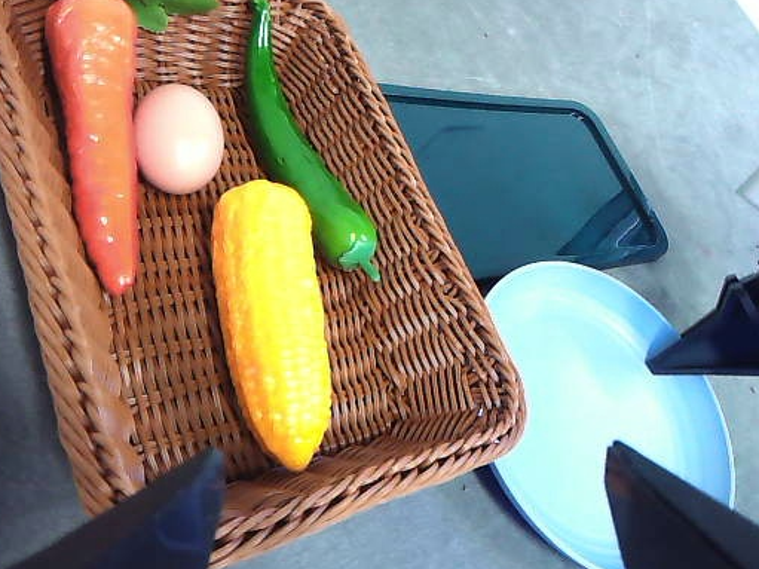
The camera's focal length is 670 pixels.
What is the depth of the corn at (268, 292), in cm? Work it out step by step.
Real size ≈ 13.3 cm
Edges: (253, 182), (293, 469)
Size in pixels = √((293 - 253)² + (469 - 182)²) = 290 px
Distance = focal length · real size / size in pixels = 670 · 13.3 / 290 = 30.7 cm
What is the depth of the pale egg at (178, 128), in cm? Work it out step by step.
Real size ≈ 5.4 cm
Edges: (174, 83), (184, 193)
Size in pixels = √((184 - 174)² + (193 - 83)²) = 110 px
Distance = focal length · real size / size in pixels = 670 · 5.4 / 110 = 32.9 cm
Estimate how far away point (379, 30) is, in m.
0.53
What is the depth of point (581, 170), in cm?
57.4
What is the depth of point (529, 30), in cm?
65.4
